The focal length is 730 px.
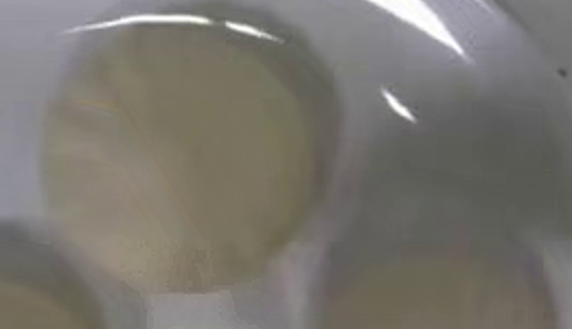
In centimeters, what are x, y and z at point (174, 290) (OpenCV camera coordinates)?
(-3.4, 3.9, 23.1)

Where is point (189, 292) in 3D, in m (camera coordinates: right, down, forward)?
(-0.029, 0.040, 0.231)

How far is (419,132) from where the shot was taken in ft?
0.799

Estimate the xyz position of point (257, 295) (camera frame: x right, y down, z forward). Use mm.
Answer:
(-9, 44, 247)

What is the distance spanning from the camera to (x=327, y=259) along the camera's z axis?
0.246 metres

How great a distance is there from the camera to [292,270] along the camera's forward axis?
247mm

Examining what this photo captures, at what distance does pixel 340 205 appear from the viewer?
0.813 ft

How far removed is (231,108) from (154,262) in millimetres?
53

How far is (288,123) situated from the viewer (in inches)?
9.31

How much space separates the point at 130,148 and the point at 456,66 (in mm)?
107

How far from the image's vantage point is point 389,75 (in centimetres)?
24.4

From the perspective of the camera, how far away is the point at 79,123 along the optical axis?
23.6 cm

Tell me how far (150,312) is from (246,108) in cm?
7.5

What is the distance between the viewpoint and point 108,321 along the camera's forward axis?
0.247 m

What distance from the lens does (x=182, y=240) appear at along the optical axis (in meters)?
0.229

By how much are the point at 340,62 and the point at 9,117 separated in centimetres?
10.6

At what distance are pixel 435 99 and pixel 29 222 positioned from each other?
0.450 ft

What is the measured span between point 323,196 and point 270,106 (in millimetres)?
35
